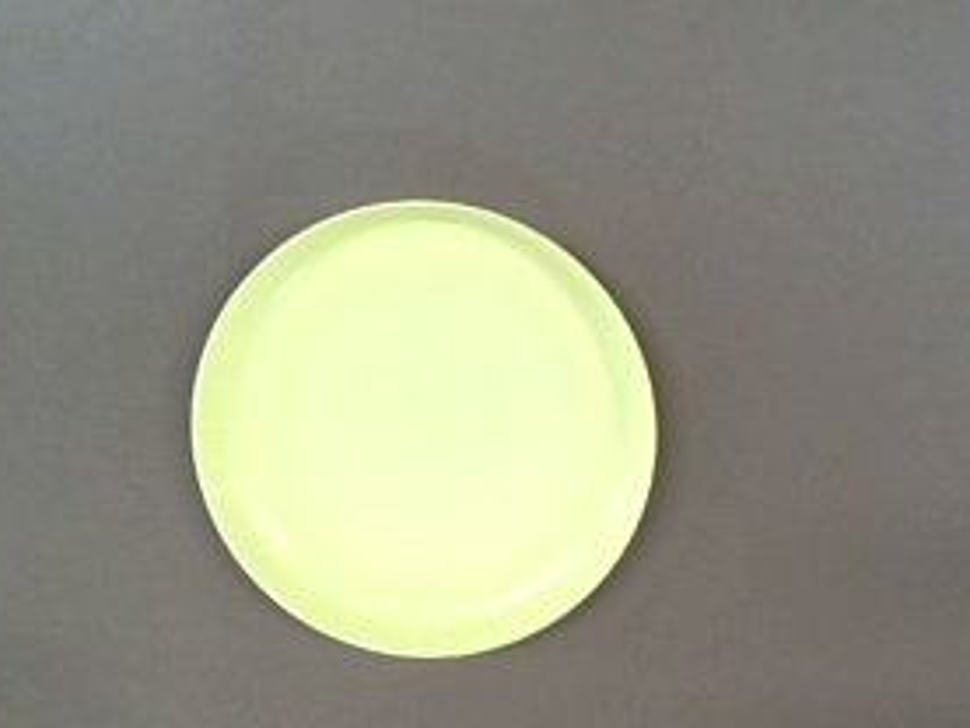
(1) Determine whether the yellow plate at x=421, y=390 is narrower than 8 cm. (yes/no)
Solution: no
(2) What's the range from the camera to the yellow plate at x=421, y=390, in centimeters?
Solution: 54.9 cm
